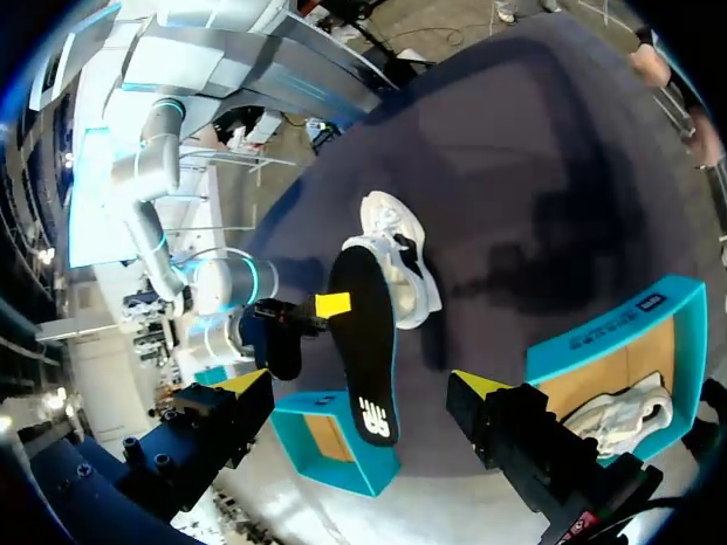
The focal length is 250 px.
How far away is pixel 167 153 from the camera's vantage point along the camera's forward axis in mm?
354

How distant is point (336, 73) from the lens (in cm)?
66.5

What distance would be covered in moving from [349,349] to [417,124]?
1.599ft

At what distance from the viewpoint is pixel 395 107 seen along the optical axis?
0.503 metres

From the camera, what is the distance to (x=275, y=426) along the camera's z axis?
685 millimetres

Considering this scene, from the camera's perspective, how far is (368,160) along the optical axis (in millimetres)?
561

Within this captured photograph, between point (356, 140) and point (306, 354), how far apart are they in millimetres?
649

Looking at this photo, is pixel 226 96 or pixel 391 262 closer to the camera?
pixel 391 262

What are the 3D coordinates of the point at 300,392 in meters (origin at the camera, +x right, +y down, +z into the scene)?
(-0.223, 0.421, 0.780)

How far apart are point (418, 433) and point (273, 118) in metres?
2.464

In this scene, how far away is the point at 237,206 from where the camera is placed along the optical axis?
249.4cm

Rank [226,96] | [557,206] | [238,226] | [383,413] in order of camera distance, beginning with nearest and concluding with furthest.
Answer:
[383,413] → [557,206] → [226,96] → [238,226]

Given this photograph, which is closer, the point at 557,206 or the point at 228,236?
the point at 557,206

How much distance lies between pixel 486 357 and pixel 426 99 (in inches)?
22.63

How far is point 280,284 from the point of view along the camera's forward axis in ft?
2.625

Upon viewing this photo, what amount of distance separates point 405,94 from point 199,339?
696mm

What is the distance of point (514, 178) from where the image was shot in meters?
0.377

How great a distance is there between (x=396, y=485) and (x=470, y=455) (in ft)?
1.032

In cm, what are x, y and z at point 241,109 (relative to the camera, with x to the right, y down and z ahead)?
(-120.2, -164.6, 185.6)

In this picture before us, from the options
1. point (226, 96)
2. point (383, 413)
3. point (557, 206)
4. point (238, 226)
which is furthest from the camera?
point (238, 226)

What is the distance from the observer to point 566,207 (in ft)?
1.059

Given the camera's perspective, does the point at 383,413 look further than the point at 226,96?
No

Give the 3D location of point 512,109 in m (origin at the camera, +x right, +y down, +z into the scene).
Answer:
(0.299, -0.332, 0.350)
